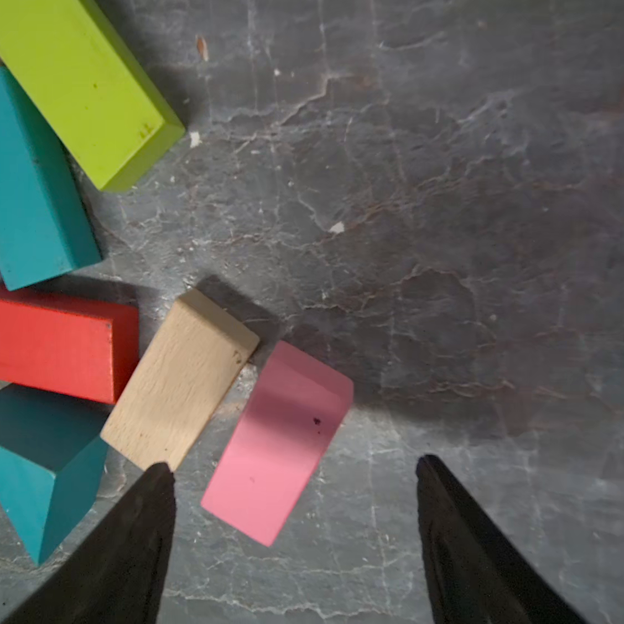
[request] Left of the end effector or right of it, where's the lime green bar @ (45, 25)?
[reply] Easy: left.
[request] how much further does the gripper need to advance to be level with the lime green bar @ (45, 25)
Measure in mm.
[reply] I'd say 62 mm.
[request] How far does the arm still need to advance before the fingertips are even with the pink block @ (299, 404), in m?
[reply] It's 0.024 m.
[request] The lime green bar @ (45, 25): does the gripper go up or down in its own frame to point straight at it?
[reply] The gripper should go up.
